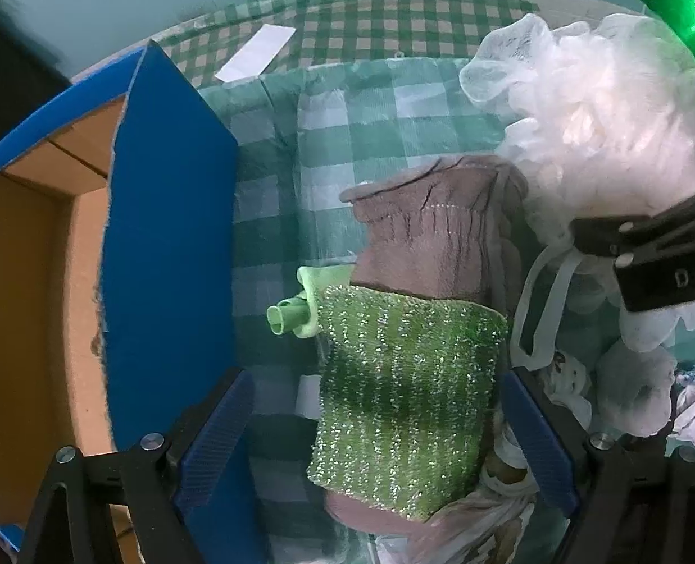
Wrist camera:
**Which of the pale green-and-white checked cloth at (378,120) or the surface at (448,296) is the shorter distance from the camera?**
The surface at (448,296).

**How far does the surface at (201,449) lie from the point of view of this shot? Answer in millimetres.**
72 millimetres.

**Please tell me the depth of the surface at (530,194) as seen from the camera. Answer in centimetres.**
14.5 centimetres.

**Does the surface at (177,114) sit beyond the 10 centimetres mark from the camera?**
Yes.

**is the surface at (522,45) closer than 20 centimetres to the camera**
Yes.

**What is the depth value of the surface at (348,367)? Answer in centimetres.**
13.2 centimetres.

